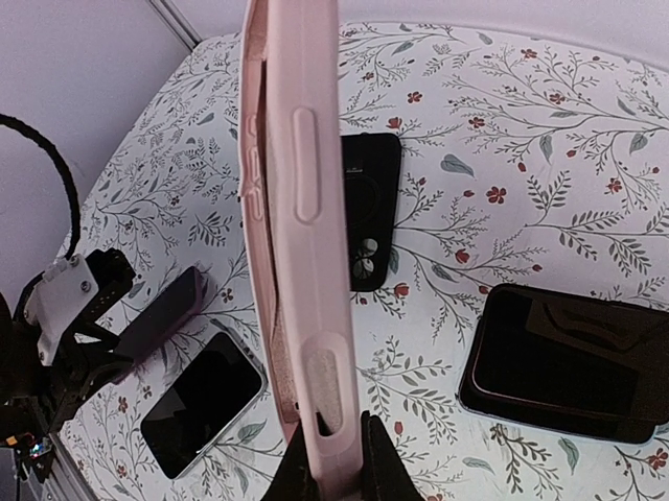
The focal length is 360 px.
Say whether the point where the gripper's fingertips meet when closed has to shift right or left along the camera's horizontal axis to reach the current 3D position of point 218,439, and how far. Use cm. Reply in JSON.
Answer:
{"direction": "left", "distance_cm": 10.3}

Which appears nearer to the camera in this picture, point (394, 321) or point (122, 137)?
point (394, 321)

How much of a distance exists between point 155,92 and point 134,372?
22.73 inches

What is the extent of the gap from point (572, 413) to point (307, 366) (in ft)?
0.673

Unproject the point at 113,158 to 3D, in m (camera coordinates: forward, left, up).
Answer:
(0.538, 0.398, 0.162)

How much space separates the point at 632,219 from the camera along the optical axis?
0.704 feet

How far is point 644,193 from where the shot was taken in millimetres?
216

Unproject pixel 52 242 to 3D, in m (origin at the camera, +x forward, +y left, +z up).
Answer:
(0.536, 0.545, 0.012)

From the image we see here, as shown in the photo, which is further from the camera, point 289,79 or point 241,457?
point 241,457

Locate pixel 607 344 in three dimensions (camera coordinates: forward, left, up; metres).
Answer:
(0.174, -0.171, -0.061)

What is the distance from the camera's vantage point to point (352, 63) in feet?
1.297

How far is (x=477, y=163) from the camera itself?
285mm

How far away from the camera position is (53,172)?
1.655 feet

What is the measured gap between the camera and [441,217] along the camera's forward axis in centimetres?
27.7

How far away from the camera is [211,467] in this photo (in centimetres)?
25.8

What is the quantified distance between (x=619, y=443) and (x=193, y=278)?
387mm

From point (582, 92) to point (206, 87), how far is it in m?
0.518

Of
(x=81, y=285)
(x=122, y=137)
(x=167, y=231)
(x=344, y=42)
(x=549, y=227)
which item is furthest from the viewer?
(x=122, y=137)

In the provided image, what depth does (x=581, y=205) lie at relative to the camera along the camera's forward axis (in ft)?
0.774

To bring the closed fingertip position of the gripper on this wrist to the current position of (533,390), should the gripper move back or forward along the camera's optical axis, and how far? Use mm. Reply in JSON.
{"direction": "forward", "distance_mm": 90}

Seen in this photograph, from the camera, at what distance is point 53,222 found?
529mm

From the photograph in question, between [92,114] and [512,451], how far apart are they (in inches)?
30.70

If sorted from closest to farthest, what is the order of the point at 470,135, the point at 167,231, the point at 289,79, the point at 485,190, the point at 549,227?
the point at 289,79 < the point at 549,227 < the point at 485,190 < the point at 470,135 < the point at 167,231

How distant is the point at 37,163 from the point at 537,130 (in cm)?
74.5

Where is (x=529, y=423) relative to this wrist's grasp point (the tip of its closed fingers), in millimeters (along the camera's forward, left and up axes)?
(89, -120, -57)

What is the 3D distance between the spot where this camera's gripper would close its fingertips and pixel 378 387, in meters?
0.160

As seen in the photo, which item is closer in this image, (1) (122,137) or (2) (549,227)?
(2) (549,227)
